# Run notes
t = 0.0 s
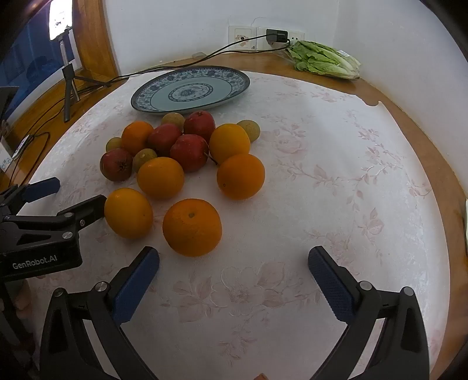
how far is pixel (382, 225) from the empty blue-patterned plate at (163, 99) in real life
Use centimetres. about 30.5 centimeters
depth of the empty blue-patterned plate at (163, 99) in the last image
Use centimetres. about 22.1 centimeters
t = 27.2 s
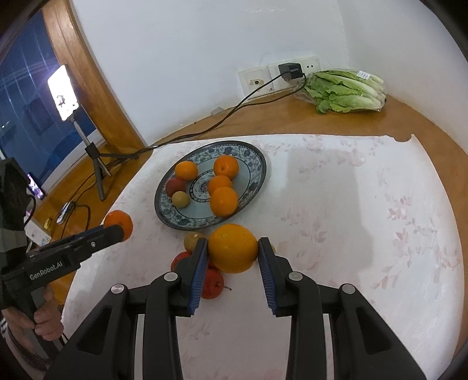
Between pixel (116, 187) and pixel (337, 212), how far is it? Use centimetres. about 48.1 centimeters
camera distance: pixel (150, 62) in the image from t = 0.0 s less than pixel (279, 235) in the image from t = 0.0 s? no
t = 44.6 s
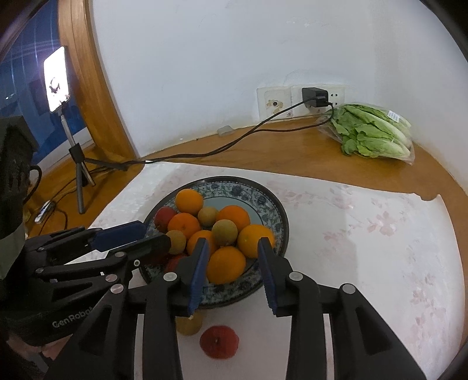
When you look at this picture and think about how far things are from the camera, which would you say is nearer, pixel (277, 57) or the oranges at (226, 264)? the oranges at (226, 264)
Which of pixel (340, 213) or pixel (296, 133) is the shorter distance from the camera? pixel (340, 213)
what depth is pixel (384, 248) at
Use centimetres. about 14.4 centimeters
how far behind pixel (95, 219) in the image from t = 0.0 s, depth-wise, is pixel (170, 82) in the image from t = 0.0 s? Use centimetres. about 14.4 centimeters
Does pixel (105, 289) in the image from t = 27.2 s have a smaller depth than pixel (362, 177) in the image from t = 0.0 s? no
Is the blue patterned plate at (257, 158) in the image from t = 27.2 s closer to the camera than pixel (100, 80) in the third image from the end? yes
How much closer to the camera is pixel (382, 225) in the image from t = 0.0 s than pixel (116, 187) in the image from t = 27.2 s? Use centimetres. 28.0 centimeters
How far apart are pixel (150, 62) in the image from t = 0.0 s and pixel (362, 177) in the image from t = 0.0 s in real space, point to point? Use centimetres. about 56.2 centimeters
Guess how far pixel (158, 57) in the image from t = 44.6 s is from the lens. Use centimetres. about 27.7 centimeters
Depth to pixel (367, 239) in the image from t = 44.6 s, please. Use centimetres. about 16.0 centimeters
